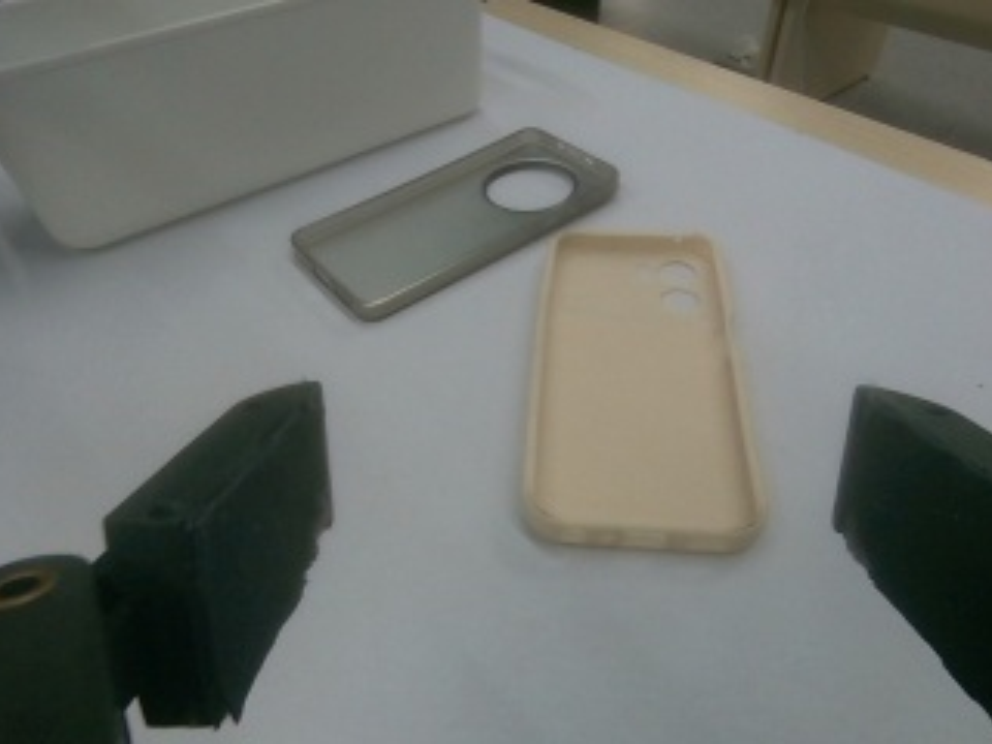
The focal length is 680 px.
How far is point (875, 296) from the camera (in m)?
0.306
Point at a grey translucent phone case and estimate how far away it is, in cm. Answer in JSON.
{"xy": [460, 227], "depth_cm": 35.2}
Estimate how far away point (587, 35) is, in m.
0.609
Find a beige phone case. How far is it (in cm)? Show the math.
Location: (643, 385)
Opposite edges: (531, 385), (742, 397)
Size in the image = sqrt((742 - 531)**2 + (397 - 385)**2) = 211 px
True size ~ 8.3 cm
Depth = focal length * true size / size in the image = 680 * 8.3 / 211 = 26.7 cm
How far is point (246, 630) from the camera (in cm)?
7.2
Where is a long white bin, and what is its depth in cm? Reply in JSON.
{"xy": [209, 94], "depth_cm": 33.3}
